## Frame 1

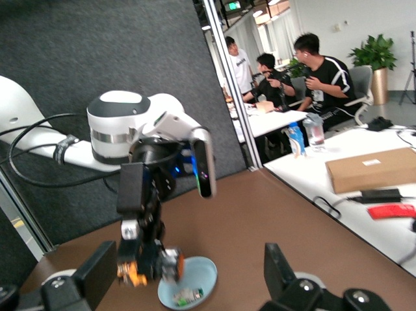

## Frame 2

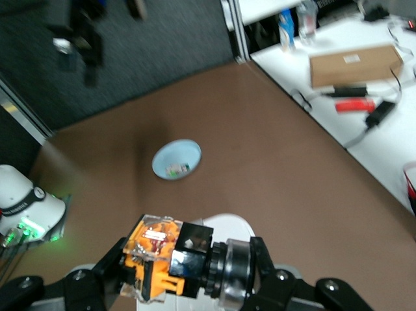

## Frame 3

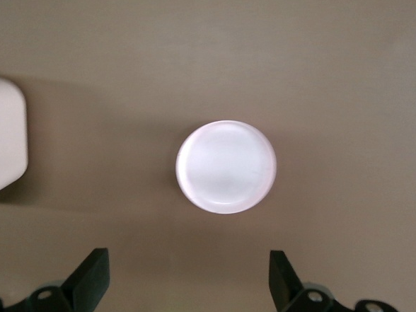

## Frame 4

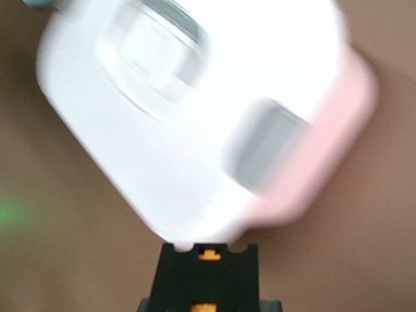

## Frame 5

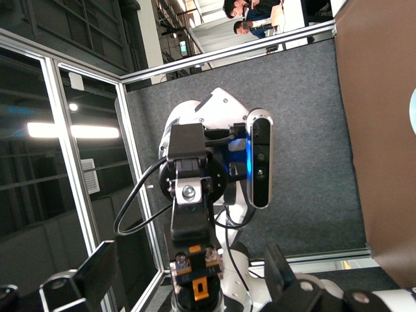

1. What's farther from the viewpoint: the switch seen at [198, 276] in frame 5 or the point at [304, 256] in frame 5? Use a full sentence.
Given the switch seen at [198, 276] in frame 5 and the point at [304, 256] in frame 5, the farther one from the lens is the point at [304, 256] in frame 5.
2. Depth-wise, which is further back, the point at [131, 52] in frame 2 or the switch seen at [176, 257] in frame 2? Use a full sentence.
Of the point at [131, 52] in frame 2 and the switch seen at [176, 257] in frame 2, the one sitting further away is the point at [131, 52] in frame 2.
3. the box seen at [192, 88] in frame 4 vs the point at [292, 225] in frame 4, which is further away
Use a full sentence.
In terms of distance to the camera, between the box seen at [192, 88] in frame 4 and the point at [292, 225] in frame 4 the larger belongs to the point at [292, 225] in frame 4.
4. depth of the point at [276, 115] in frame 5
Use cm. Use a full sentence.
The point at [276, 115] in frame 5 appears at a camera distance of 140.6cm.
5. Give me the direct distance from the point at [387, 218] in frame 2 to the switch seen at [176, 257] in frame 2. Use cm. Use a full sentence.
The point at [387, 218] in frame 2 and the switch seen at [176, 257] in frame 2 sit about 62.6cm from each other.
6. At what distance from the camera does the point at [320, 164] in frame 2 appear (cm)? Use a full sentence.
The distance from the camera to the point at [320, 164] in frame 2 is 73.7cm.
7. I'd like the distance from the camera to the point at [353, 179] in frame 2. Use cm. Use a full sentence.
The image puts the point at [353, 179] in frame 2 at a depth of 66.9cm.
